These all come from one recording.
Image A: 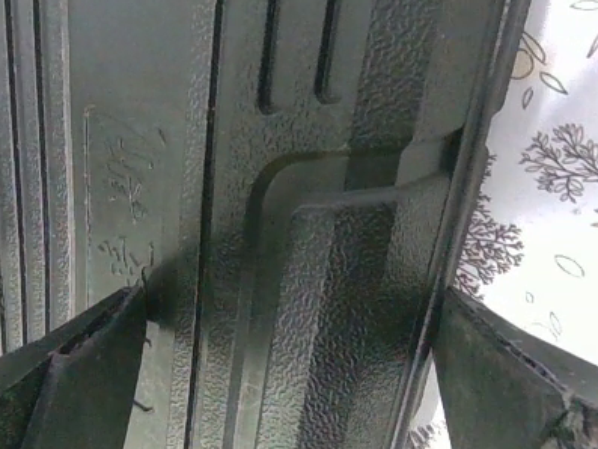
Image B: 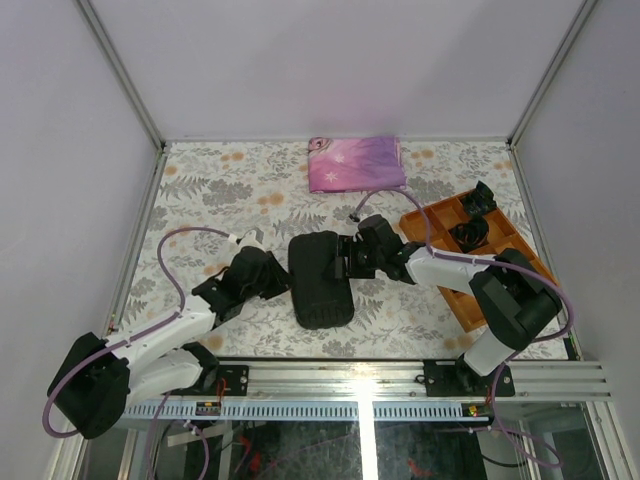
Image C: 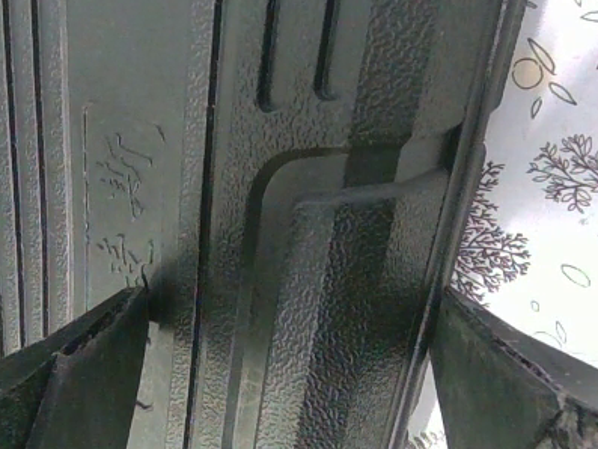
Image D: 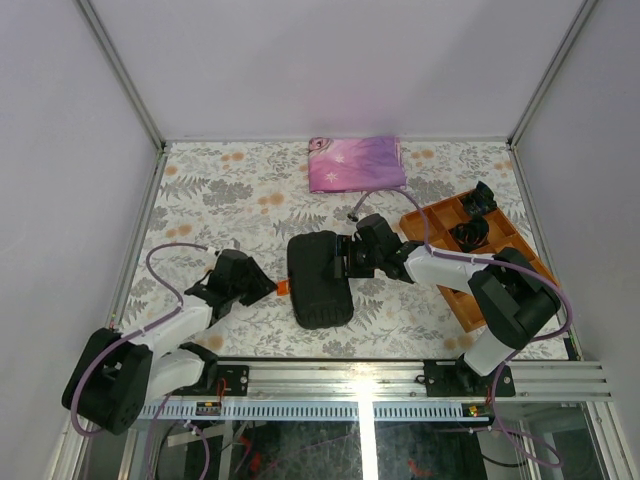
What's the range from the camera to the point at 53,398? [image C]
8.8 cm
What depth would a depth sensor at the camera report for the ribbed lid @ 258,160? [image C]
11.2 cm
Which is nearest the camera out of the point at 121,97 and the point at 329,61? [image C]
The point at 329,61
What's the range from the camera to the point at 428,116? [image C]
10.1 cm
